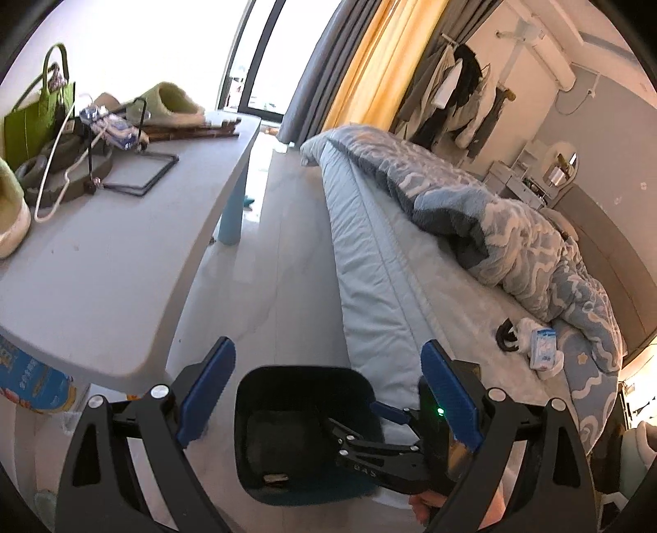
What is the distance between the camera and pixel (194, 316)?
[A] 64.8 centimeters
[B] 119.7 centimeters
A
Based on this photo, what's the distance between pixel (409, 294) and pixel (396, 165)?
[A] 16.6 centimeters
[B] 34.5 centimeters
B
Checking: how far is pixel (481, 234) from my camera right now?
[A] 37.2 centimeters
[B] 111.6 centimeters
[C] 64.4 centimeters
A
How far back from pixel (285, 330) is pixel (253, 102) along the optical axis?
[A] 74.7 centimeters
[B] 106.9 centimeters
B
What depth would a depth sensor at the camera report for pixel (396, 165)?
[A] 56.9 centimeters
[B] 113.0 centimeters
A
